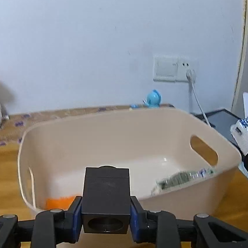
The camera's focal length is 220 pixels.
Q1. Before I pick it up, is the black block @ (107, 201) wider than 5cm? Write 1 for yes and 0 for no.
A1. 0

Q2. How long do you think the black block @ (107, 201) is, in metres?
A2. 0.046m

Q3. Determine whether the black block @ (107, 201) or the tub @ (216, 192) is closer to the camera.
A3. The black block

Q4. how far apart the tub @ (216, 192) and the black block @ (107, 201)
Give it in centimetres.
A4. 19.8cm

